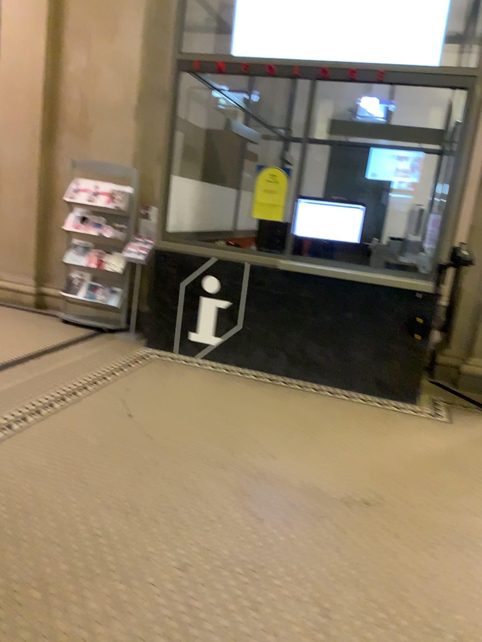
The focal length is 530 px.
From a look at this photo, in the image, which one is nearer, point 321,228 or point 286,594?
point 286,594

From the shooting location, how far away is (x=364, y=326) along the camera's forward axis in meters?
4.26

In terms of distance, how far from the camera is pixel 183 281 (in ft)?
15.4

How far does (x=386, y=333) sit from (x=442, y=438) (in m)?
0.93

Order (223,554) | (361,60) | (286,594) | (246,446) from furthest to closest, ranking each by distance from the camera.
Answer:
(361,60) → (246,446) → (223,554) → (286,594)

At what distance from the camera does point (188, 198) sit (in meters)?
4.97

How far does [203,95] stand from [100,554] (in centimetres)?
363

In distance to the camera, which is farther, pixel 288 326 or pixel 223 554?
pixel 288 326

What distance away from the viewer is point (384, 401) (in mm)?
4242

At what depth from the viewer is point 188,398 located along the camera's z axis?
3.81m

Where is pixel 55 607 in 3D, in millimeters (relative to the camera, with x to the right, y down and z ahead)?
(-616, 977, 1773)

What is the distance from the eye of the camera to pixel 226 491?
262 centimetres

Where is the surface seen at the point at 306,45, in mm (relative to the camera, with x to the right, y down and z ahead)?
(558, -2268, 4484)

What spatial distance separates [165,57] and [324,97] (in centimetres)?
144

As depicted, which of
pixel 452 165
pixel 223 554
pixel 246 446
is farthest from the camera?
pixel 452 165

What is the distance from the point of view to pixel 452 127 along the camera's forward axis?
3.93m

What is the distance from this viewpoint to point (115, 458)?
9.21ft

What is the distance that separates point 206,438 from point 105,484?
0.78 meters

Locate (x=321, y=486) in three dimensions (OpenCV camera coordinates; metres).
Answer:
(0.43, 0.91, 2.79)

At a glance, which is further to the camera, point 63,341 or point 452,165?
point 63,341

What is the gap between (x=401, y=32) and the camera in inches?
166

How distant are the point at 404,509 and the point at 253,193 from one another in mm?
2814

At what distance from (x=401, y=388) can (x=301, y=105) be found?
2445 millimetres
